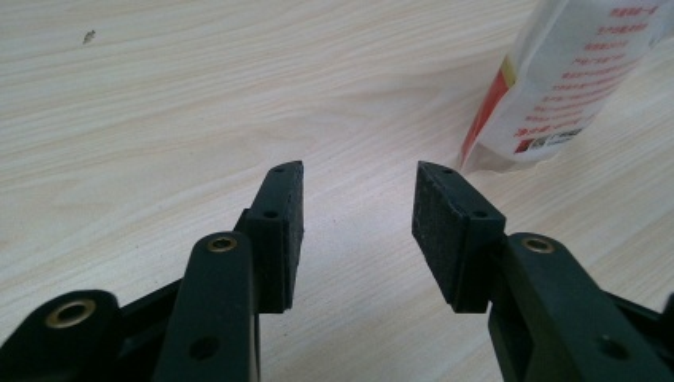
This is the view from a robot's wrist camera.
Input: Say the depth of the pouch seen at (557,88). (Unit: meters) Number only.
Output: 0.133
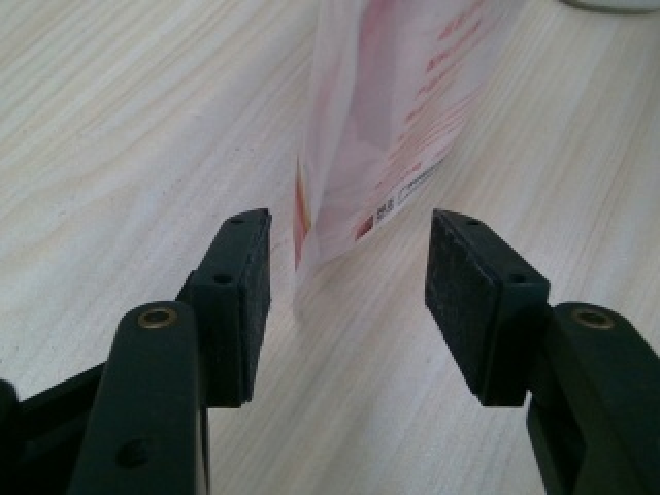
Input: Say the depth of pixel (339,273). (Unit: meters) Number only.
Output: 0.164
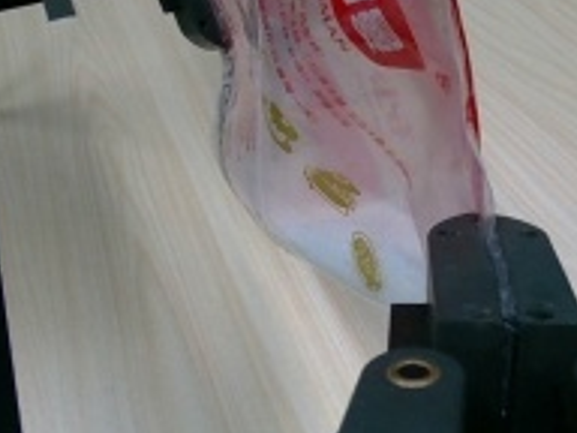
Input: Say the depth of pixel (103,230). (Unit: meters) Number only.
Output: 0.390
